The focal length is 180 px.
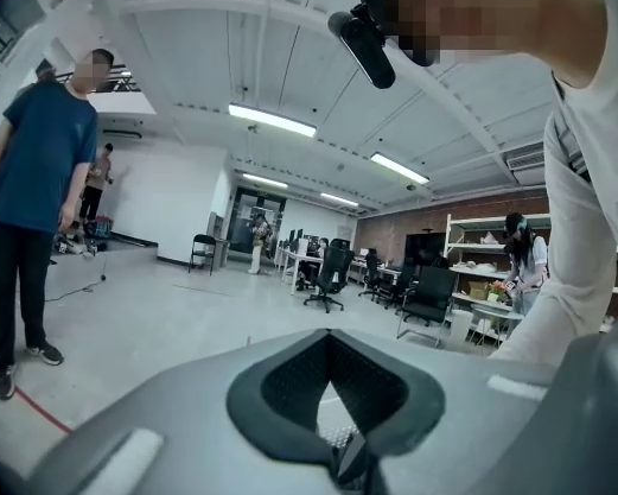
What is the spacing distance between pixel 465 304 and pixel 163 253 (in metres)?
6.285

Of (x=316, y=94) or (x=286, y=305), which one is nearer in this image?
(x=316, y=94)

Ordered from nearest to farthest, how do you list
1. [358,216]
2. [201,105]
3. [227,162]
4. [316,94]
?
[316,94]
[201,105]
[227,162]
[358,216]

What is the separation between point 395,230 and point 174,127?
601.8 centimetres

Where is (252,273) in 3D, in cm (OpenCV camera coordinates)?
(-145.6, 67.0, 449.0)

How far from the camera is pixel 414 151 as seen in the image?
259.5cm

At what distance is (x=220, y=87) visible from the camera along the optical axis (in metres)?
1.921

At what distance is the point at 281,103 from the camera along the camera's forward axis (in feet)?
7.255

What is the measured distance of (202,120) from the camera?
2.516m

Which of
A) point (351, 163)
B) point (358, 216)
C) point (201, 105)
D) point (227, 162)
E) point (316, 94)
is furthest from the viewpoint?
point (358, 216)

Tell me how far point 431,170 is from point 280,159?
3.442 m

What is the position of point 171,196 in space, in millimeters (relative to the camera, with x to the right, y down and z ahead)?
(-3122, -1113, 3458)

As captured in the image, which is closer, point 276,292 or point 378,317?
point 378,317

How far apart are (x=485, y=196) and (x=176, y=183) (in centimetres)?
660.1

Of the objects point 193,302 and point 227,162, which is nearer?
point 193,302

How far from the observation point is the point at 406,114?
73.02 inches

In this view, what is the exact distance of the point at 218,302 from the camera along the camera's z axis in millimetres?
2287

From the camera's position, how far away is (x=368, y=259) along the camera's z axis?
4.243 metres

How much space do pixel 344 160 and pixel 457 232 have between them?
9.055 ft

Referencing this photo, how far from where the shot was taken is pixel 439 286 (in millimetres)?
1994

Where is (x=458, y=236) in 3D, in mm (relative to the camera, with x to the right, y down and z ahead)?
(3003, -193, 2913)

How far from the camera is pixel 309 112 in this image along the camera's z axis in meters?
2.313

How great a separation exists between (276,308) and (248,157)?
377.2 cm
